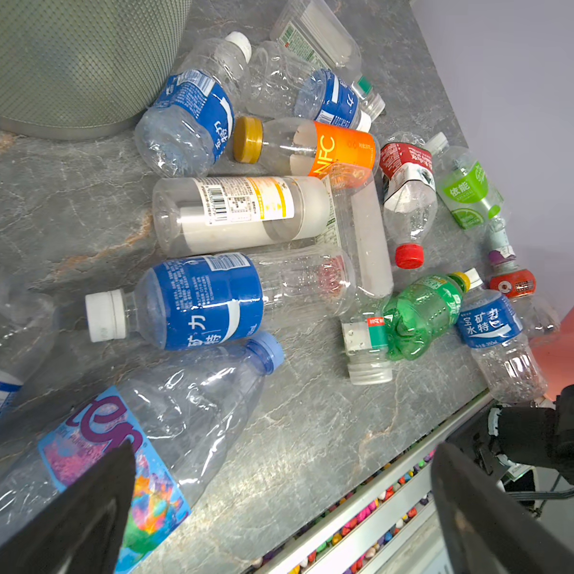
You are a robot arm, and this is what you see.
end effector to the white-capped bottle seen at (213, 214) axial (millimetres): 183
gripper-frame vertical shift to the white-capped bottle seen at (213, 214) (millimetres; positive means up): +20
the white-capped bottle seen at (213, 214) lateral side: left
